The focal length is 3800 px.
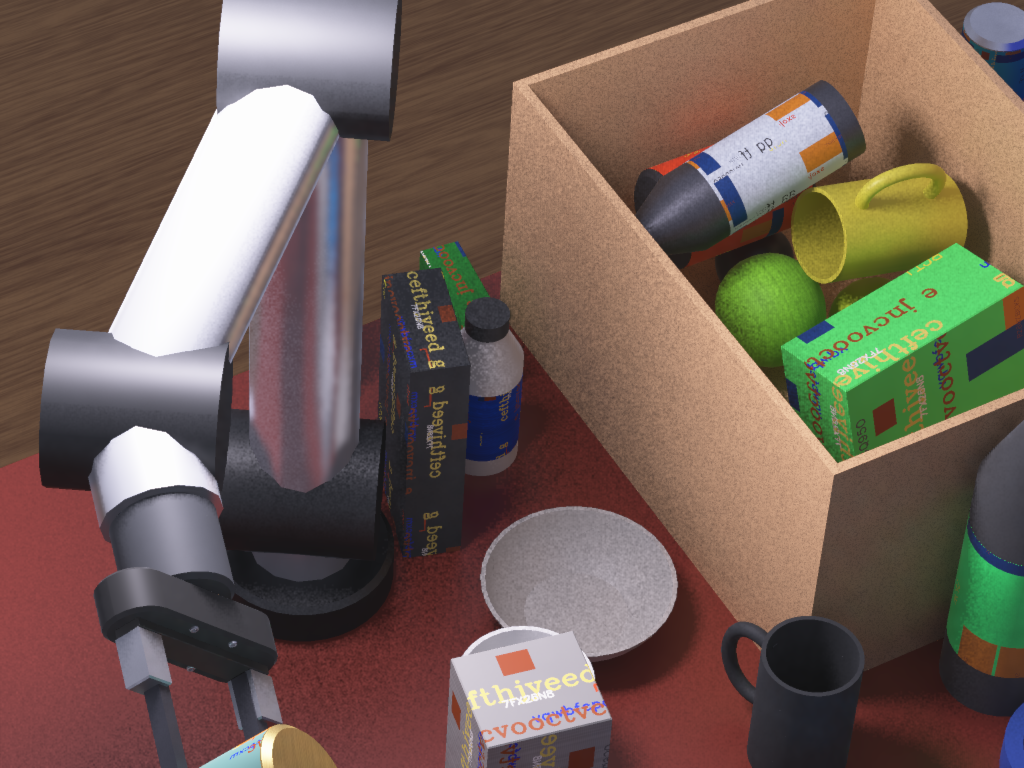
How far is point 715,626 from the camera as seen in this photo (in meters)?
2.526

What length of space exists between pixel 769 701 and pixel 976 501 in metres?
0.181

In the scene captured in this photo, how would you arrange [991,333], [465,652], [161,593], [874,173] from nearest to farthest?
[161,593] < [465,652] < [991,333] < [874,173]

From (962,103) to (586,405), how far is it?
334 mm

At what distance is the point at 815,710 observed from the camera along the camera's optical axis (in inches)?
93.41

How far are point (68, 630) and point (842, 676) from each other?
509 millimetres

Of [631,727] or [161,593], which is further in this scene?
[631,727]

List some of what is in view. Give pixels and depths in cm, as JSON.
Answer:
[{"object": "box", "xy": [423, 411], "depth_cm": 245.1}, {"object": "bottle", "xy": [492, 387], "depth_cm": 254.5}]

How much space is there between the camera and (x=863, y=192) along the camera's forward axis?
8.456 feet

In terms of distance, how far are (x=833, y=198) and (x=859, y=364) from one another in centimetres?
13.2

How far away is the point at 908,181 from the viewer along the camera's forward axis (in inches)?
103.32

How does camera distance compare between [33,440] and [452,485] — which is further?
[33,440]

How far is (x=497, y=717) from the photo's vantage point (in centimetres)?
221.4

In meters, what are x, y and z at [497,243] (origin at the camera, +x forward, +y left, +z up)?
(3.748, 0.014, 0.139)

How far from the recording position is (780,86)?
269.9 centimetres

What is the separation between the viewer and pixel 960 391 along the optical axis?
257.0 centimetres

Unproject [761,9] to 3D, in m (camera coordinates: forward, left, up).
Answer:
(2.630, -0.173, 0.259)

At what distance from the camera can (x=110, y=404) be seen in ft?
7.044
